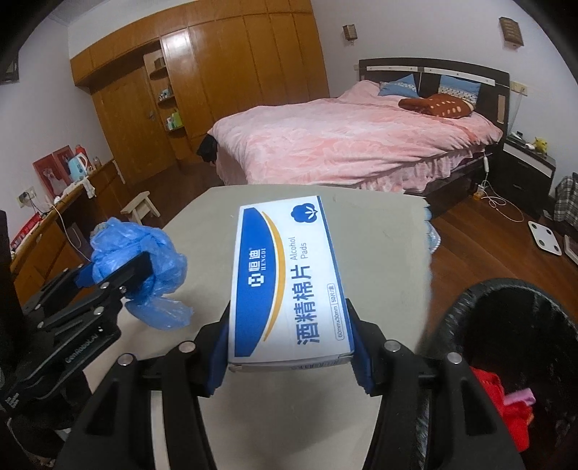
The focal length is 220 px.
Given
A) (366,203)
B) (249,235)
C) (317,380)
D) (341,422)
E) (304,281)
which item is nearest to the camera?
(304,281)

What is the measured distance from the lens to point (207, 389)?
2.40 inches

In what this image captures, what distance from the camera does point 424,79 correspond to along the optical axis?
4.591 ft

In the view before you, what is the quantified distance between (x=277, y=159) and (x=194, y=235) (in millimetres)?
376

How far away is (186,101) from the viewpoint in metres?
2.248

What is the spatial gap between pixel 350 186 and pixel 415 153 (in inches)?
14.77

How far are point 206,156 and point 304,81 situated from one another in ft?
7.434

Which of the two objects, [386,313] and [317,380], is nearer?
[317,380]

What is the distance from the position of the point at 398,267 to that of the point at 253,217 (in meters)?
0.236

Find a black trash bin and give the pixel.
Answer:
[513, 354]

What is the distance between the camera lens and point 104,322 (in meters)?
0.079

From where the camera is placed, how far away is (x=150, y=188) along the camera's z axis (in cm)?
261.3

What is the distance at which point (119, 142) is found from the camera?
2434 millimetres

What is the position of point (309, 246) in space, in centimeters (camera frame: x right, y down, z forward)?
(1.1, 0.0, 11.7)

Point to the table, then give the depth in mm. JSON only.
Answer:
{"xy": [383, 253], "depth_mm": 309}

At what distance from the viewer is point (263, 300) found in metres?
0.100

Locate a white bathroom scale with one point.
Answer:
(546, 239)

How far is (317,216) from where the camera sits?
5.13 inches

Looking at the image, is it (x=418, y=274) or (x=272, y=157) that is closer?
(x=418, y=274)

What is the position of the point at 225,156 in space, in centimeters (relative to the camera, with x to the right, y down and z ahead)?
(-39.6, -57.0, 127.5)
